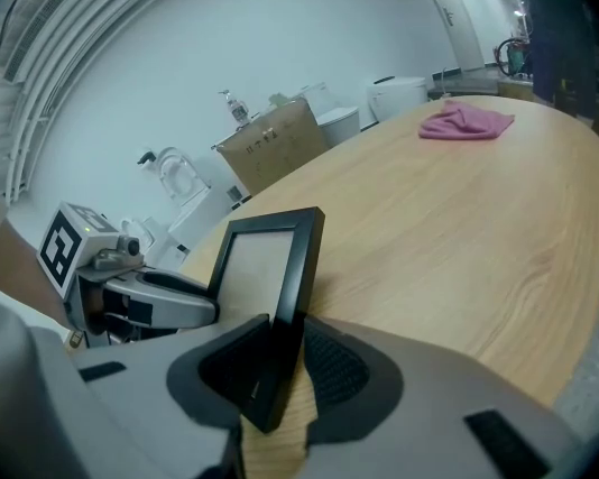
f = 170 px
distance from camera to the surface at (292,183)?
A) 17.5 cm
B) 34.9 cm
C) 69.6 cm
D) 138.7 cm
B
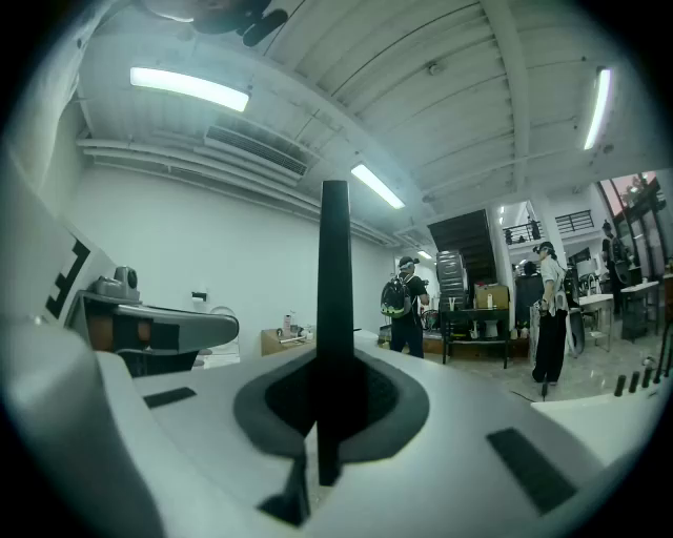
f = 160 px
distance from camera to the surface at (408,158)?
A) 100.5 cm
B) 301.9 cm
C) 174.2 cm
C
